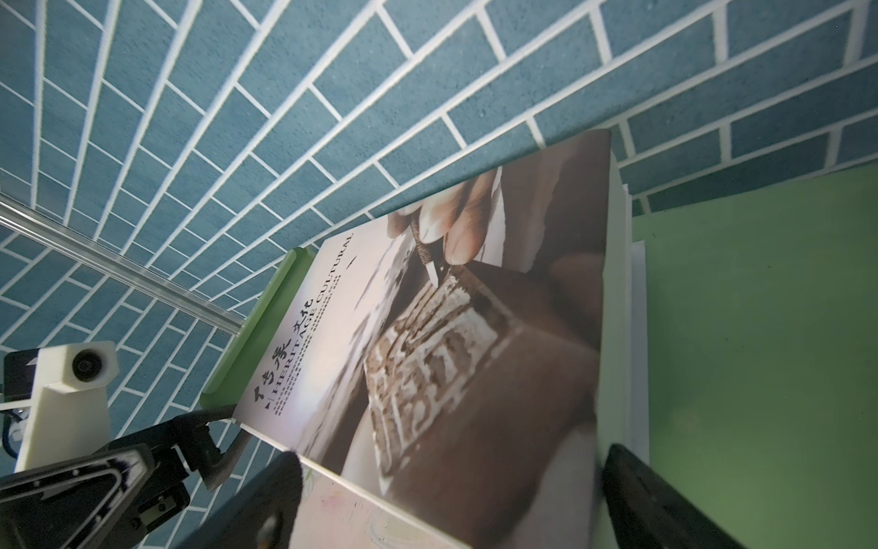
Query: how far is the book at 425,382 in front of gripper along the direction its pointing
Answer in a sentence.
Result: Along the gripper's pointing direction, the book at 425,382 lies ahead of the fingertips by 41 mm.
Query: How far must I translate sideways so my jaws align with the book at 425,382? Answer in a sentence.
Result: The lateral offset of the book at 425,382 from the gripper fingertips is 7 mm to the left.
